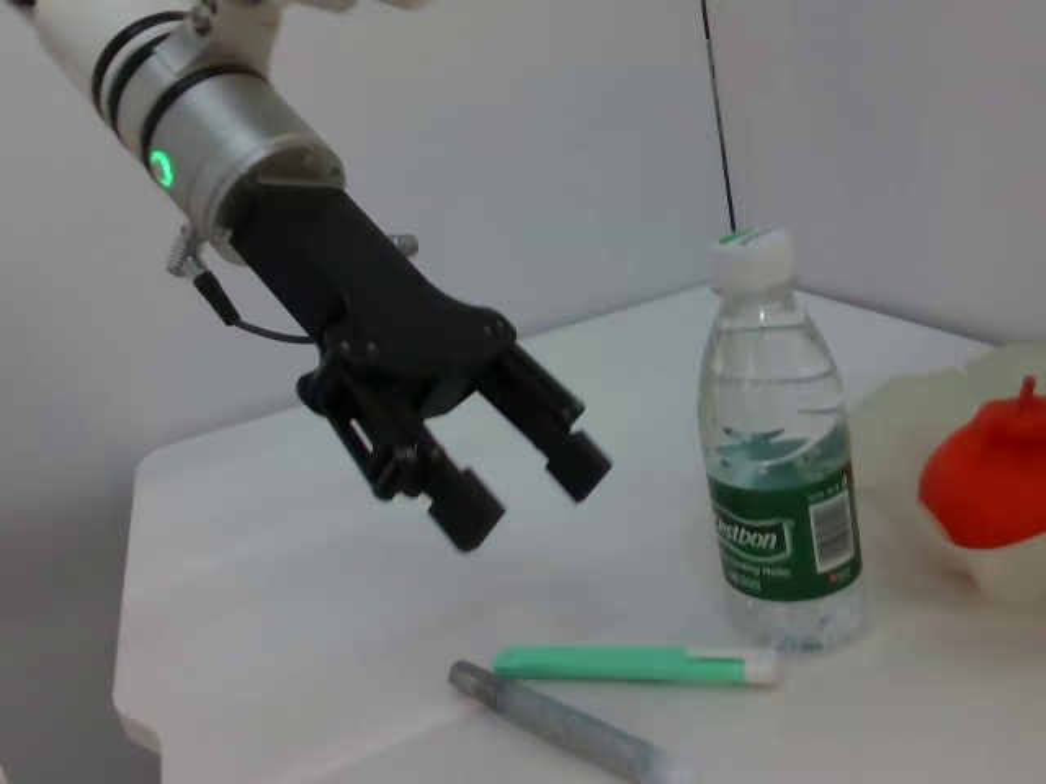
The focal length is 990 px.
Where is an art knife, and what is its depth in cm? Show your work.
Location: (634, 663)
Edge pixels: (494, 661), (775, 668)
Size in the image = sqrt((775 - 494)^2 + (668 - 661)^2) = 281 px
Real size ≈ 12.3 cm
Depth = focal length * real size / size in the image = 990 * 12.3 / 281 = 43.3 cm
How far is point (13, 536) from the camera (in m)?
0.85
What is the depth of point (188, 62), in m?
0.39
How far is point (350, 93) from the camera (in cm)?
83.6
